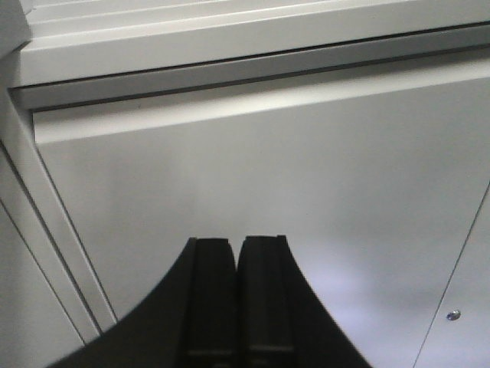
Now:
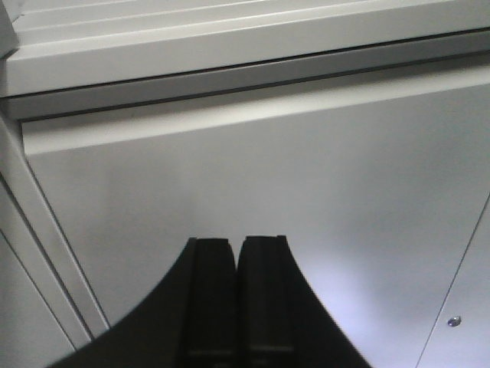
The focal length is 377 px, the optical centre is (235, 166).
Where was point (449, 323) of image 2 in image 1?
[449, 317]
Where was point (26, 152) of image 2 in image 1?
[37, 141]
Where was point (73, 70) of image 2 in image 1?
[81, 62]
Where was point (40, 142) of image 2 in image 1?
[50, 131]
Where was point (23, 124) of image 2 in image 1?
[34, 114]
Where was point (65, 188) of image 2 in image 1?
[73, 177]
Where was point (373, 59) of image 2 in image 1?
[370, 53]
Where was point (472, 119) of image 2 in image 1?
[469, 112]
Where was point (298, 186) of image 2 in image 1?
[298, 177]
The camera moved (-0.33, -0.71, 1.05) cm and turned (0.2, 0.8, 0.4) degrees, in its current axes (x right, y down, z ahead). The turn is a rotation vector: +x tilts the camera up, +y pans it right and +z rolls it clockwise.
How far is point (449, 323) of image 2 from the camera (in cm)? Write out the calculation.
In image 1: (449, 317)
Lens distortion: small
With the camera's turn undone = (449, 317) rotated by (-0.2, -0.8, -0.4) degrees = (443, 316)
Disparity in y = 316 - 323 = -7 px, too small to triangulate
Depth ~ 55.7 cm
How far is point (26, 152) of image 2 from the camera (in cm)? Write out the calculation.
In image 1: (37, 141)
Lens distortion: small
With the camera's turn undone = (37, 141) rotated by (-0.2, -0.8, -0.4) degrees = (30, 144)
Disparity in y = 144 - 152 = -8 px, too small to triangulate
Depth ~ 28.2 cm
